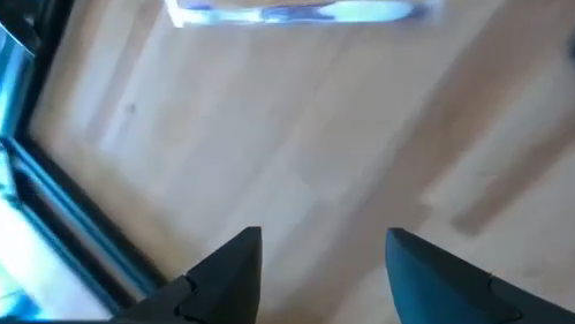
Q1. is point (559, 189) nearer to camera compared to point (346, 24)
A1. yes

Q2. For point (422, 65) and point (15, 200), whose distance to the camera is larger? Tell me briefly.
A2. I'd go with point (15, 200).

Q3. Taking depth into account, what's the distance between point (239, 163) and point (422, 65)? Tell me briefly.
A3. 0.158 m or so.

Q4. Work out how far point (163, 270) is from the camera's viewpoint. Tell me briefly.
A4. The depth is 0.356 m.

Q5. how much deeper in the frame is point (57, 35) than point (239, 163)
Tell me briefly.
A5. It's 0.062 m deeper.

Q6. how far between point (346, 24) and point (15, 200)
Tell me briefly.
A6. It comes to 0.393 m.

Q7. how far apart point (559, 189) and point (57, 35)
Tell me briefly.
A7. Roughly 0.446 m in a straight line.

